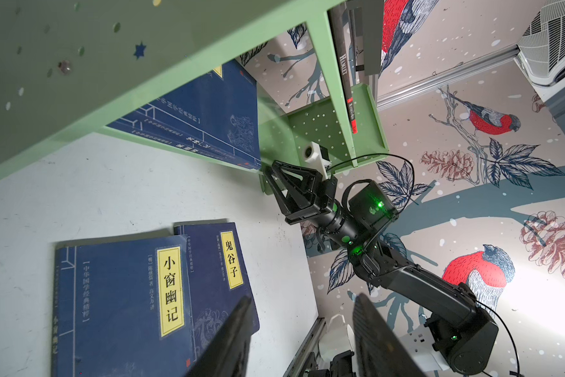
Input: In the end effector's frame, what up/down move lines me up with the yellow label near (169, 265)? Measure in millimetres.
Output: Down: 133 millimetres
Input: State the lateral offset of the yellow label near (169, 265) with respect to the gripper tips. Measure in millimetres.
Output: Left: 171 millimetres
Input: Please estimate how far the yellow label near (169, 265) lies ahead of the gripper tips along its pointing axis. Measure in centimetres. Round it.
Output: Around 15 centimetres
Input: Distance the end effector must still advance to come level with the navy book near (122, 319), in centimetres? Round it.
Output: Around 8 centimetres
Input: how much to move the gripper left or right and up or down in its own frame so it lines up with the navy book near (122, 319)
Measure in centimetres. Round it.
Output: Left: 18 centimetres, down: 13 centimetres
